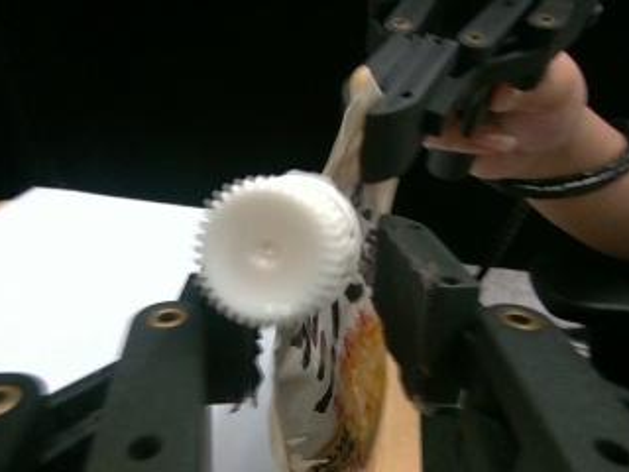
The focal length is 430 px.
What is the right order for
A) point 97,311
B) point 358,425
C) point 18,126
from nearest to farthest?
1. point 358,425
2. point 97,311
3. point 18,126

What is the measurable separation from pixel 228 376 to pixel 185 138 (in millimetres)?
1204

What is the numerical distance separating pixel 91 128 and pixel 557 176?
1.319 meters

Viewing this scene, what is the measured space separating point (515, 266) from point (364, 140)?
55.86 inches

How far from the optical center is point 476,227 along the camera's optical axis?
50.70 inches

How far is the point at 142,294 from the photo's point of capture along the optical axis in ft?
1.317

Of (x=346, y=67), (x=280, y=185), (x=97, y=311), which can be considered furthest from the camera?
(x=346, y=67)

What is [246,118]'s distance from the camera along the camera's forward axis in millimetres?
1121

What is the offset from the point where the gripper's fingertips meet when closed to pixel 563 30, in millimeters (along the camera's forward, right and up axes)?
(31, 81, 75)

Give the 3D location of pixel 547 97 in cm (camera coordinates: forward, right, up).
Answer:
(20.1, 10.5, 6.3)

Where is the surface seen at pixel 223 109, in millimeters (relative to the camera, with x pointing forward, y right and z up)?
(1123, -245, 338)

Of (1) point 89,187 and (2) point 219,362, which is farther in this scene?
(1) point 89,187

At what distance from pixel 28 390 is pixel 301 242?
0.046 metres

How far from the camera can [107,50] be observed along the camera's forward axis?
1.128 meters

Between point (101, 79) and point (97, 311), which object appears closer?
point (97, 311)

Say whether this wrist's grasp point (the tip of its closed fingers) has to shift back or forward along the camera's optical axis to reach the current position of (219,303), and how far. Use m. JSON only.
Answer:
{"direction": "back", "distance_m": 0.040}

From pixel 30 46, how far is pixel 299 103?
2.692ft

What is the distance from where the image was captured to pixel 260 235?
7.1 centimetres

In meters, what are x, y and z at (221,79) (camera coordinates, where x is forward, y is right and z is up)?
(1.088, -0.243, 0.405)

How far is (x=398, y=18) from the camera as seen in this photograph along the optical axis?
154mm

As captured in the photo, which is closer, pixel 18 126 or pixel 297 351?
pixel 297 351

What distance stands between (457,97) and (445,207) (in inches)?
46.57

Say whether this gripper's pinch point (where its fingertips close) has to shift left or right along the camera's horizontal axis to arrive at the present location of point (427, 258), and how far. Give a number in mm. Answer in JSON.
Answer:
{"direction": "right", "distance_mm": 22}

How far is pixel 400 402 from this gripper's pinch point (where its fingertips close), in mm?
265

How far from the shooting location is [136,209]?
1.809 feet

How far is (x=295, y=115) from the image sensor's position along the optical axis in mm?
1087

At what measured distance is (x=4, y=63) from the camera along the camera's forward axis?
3.936ft
